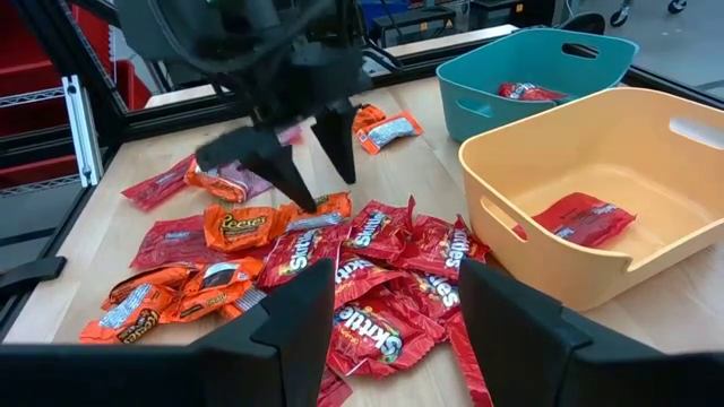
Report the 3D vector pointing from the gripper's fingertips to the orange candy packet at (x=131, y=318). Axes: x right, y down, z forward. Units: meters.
(-0.188, 0.068, 0.169)
